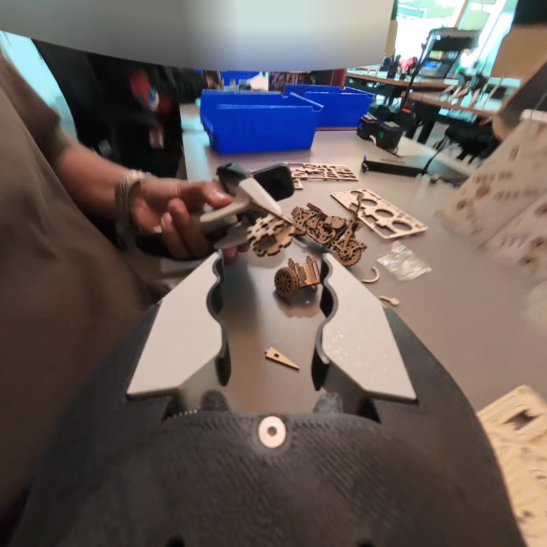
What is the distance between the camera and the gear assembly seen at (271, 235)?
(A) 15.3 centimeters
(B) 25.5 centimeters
A
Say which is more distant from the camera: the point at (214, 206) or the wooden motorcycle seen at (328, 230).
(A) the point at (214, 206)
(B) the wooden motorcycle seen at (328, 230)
B
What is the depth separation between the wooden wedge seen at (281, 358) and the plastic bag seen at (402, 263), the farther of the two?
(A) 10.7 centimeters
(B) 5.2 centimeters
A
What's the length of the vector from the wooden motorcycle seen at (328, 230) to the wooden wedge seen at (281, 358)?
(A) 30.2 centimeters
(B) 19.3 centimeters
B
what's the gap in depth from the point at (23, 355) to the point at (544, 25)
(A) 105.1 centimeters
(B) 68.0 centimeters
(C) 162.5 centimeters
A
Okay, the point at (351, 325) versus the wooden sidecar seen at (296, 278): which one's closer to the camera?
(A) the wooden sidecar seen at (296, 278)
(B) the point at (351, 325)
B
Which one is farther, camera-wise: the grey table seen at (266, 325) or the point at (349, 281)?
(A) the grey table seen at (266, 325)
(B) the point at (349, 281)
A
